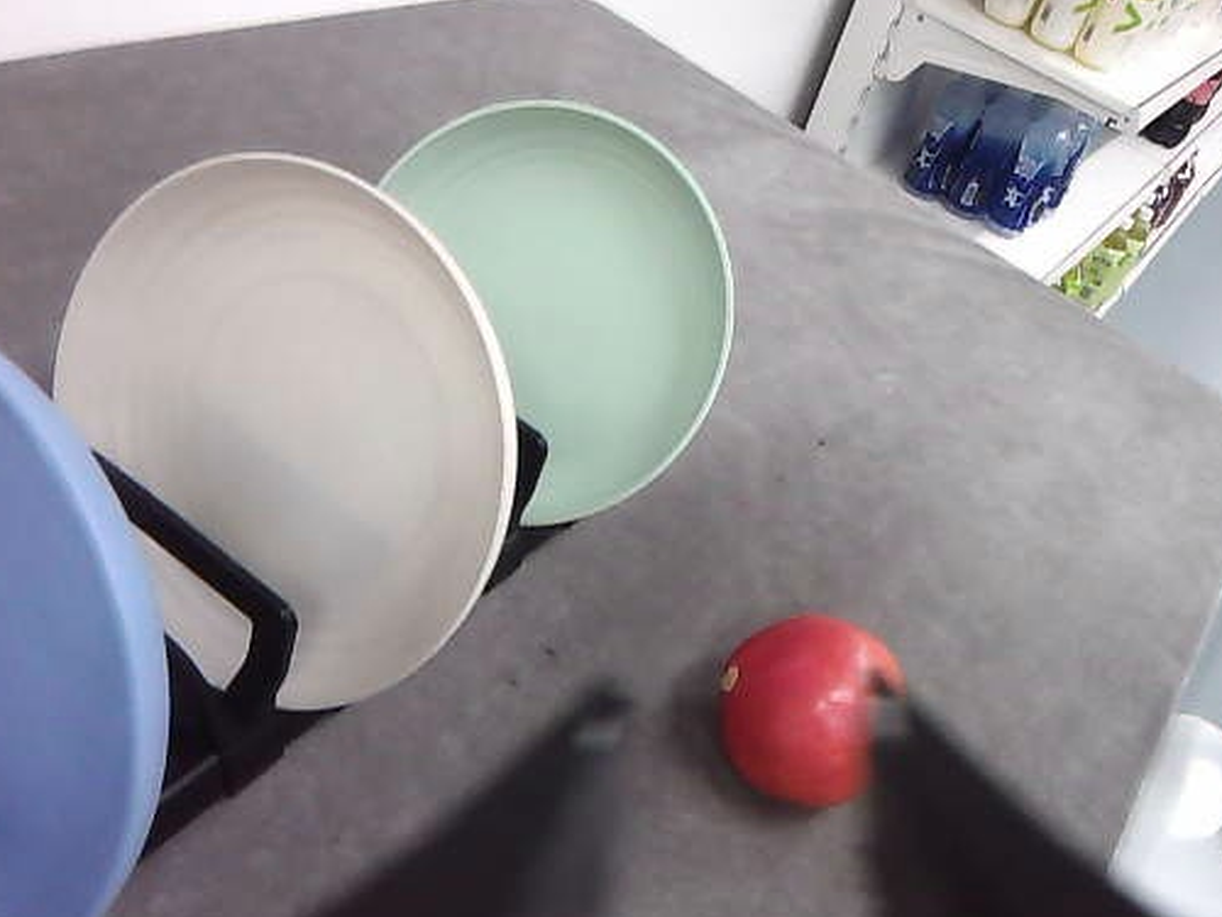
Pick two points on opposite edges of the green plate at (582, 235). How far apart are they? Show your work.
Physical size ≈ 19.5 cm
Edges: (507, 103), (662, 471)
Size in pixels = √((662 − 507)² + (471 − 103)²) = 399 px
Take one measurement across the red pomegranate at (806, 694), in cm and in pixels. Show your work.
Physical size ≈ 7.7 cm
Edges: (769, 794), (834, 620)
Size in pixels = √((834 − 769)² + (794 − 620)²) = 186 px
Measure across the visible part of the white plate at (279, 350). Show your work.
Physical size ≈ 19.8 cm
Edges: (152, 191), (463, 615)
Size in pixels = √((463 − 152)² + (615 − 191)²) = 526 px
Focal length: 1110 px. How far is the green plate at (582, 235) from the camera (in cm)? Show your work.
Distance = focal length × physical size / size in pixels = 1110 × 19.5 / 399 = 54.2 cm
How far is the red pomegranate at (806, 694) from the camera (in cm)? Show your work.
Distance = focal length × physical size / size in pixels = 1110 × 7.7 / 186 = 46.0 cm
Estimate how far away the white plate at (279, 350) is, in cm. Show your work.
Distance = focal length × physical size / size in pixels = 1110 × 19.8 / 526 = 41.8 cm
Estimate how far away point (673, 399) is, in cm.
52.0
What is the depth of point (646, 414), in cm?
52.7
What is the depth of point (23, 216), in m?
0.60
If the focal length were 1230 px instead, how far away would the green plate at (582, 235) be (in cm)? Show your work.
Distance = focal length × physical size / size in pixels = 1230 × 19.5 / 399 = 60.1 cm
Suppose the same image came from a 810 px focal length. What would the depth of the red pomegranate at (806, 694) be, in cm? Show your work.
Distance = focal length × physical size / size in pixels = 810 × 7.7 / 186 = 33.5 cm
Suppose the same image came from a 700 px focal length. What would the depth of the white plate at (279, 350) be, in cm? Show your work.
Distance = focal length × physical size / size in pixels = 700 × 19.8 / 526 = 26.3 cm
